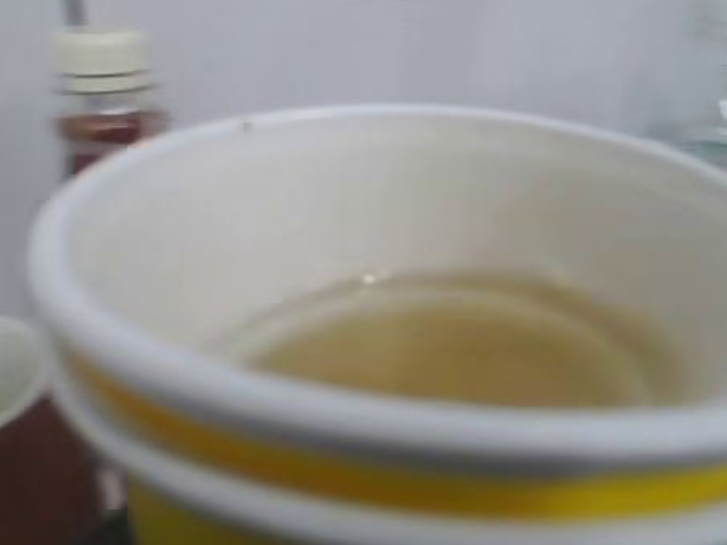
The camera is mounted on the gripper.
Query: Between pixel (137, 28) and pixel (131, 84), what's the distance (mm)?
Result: 83 millimeters
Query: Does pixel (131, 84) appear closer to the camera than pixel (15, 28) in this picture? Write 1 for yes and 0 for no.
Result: 1
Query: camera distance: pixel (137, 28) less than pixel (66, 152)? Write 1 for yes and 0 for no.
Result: 0
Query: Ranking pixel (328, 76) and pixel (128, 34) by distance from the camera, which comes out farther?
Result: pixel (328, 76)
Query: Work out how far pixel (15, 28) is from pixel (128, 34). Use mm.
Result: 85 millimeters
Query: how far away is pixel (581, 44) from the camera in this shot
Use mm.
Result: 423 millimeters
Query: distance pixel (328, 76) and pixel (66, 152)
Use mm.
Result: 144 millimeters
